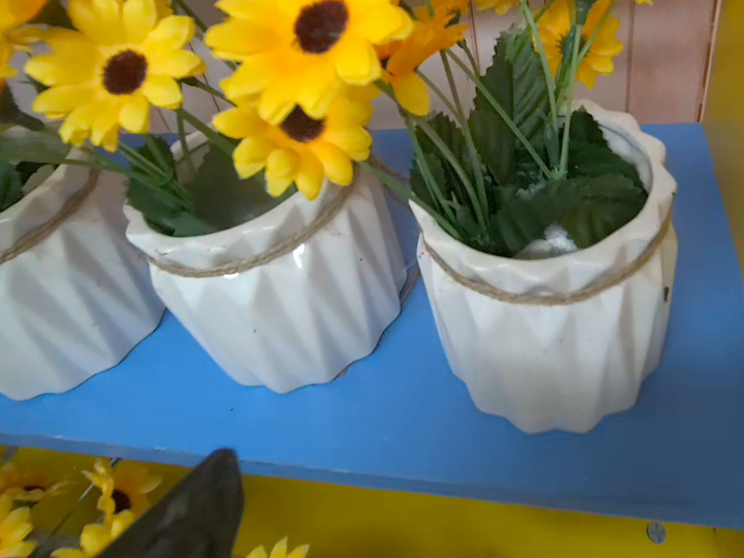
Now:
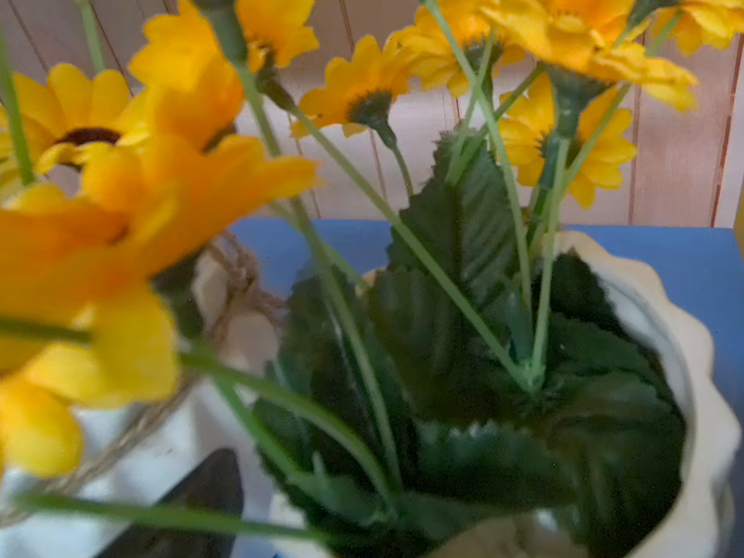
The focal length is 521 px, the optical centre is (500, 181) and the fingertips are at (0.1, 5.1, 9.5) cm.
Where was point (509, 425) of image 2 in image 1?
[552, 195]
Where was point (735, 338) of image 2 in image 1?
[699, 193]
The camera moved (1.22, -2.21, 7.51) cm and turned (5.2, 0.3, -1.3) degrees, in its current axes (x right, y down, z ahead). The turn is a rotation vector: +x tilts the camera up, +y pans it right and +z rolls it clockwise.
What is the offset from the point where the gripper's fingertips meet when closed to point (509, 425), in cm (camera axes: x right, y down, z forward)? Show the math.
Match in image 1: (552, 195)
Lens distortion: small
With the camera's turn undone = (552, 195) rotated by (-5.2, -0.3, 1.3) degrees = (549, 244)
Parallax in y = 244 - 425 = -181 px
Pixels from centre = 244 - 181 = 63 px
Depth = (focal length * move down - pixels from centre * move ahead) / parallax = (521 * (-2.21) - 63 * 7.51) / (-181) = (-1151.41 - 473.13) / (-181) = -1624.54 / (-181) = 9.0 cm
Right of the camera ≈ 0.2 cm
Down from the camera ≈ 3.9 cm
Offset = (right, down, depth) - fingertips = (0.2, 3.9, 9.0) - (0.1, 5.1, 9.5) = (0.1, -1.2, -0.5) cm
Would closing now pinch that exact spot? maybe
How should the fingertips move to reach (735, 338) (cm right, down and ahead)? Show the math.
Match in image 1: (699, 193)
Lens distortion: small, but non-square pixels can throw off triangulation
Depth by eye ≈ 19.9 cm
Right of the camera ≈ 9.0 cm
Down from the camera ≈ 5.6 cm
Offset = (right, down, depth) - fingertips = (9.0, 5.6, 19.9) - (0.1, 5.1, 9.5) = (8.9, 0.5, 10.4) cm
Would closing now pinch that exact spot? no
